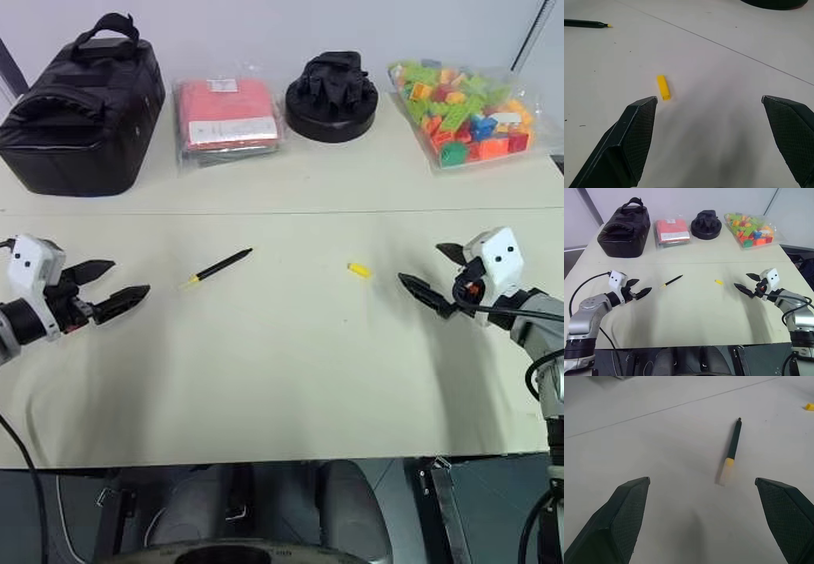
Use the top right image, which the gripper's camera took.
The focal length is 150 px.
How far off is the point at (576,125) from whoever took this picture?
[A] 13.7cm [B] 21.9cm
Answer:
[A] 13.7cm
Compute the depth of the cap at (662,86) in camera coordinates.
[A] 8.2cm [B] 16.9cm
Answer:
[B] 16.9cm
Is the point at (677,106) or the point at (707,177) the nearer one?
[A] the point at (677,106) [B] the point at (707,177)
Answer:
[B] the point at (707,177)
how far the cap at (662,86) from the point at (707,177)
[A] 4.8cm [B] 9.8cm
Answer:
[B] 9.8cm
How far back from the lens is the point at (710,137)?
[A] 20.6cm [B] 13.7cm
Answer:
[B] 13.7cm
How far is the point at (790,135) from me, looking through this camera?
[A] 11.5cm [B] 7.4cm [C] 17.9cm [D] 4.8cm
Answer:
[B] 7.4cm
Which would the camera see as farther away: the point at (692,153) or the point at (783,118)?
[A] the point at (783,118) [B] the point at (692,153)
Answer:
[B] the point at (692,153)
